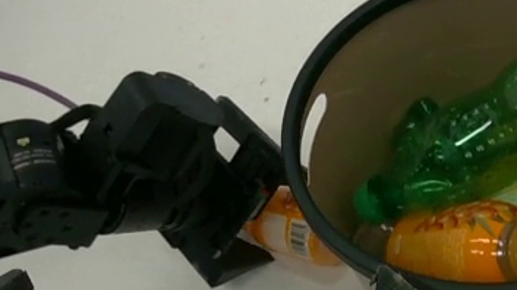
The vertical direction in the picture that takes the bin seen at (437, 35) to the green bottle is down.
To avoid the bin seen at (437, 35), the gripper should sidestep left.
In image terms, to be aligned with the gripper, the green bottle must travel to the left.
